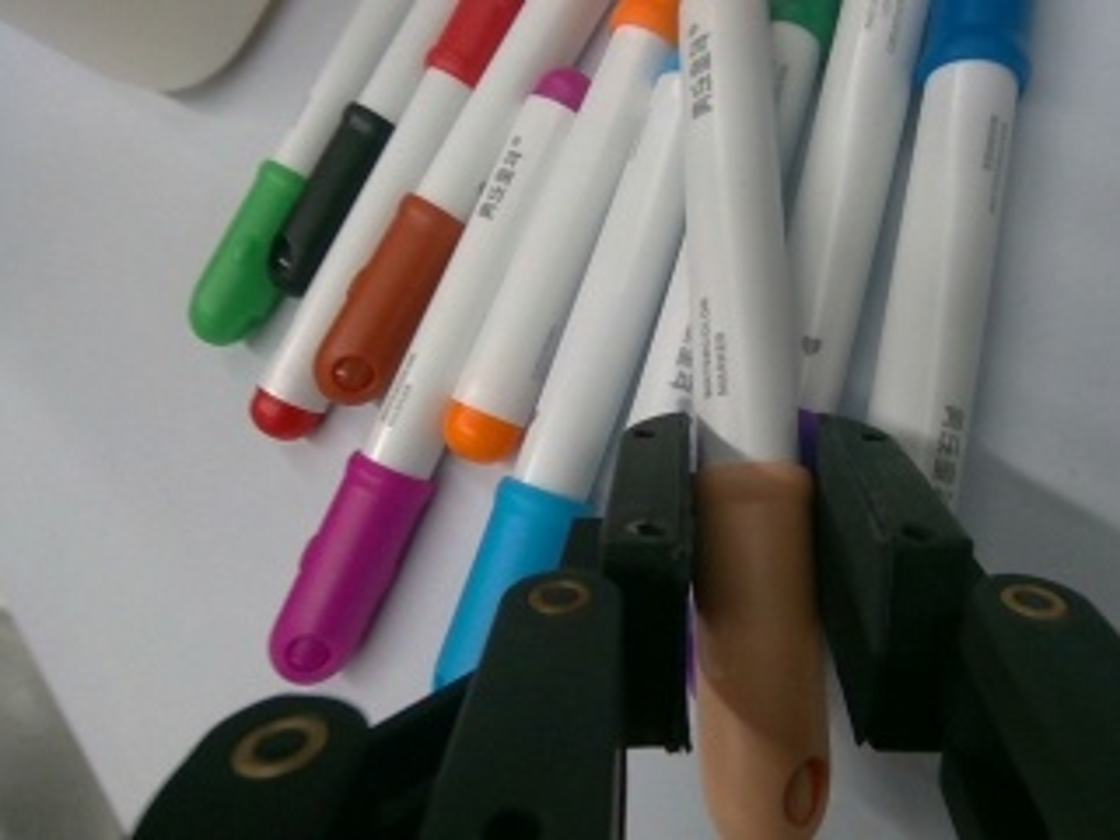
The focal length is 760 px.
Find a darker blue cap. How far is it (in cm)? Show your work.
Location: (981, 36)
Opposite edges: (922, 45), (1027, 45)
Span in pixels = 1027 - 922 = 105 px
Real span ~ 1.7 cm
Distance from the camera = focal length * real span / span in pixels = 760 * 1.7 / 105 = 12.3 cm
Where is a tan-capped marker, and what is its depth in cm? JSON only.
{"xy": [743, 351], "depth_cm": 9.1}
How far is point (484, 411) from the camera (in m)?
0.15
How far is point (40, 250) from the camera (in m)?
0.26
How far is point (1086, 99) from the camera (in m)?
0.13
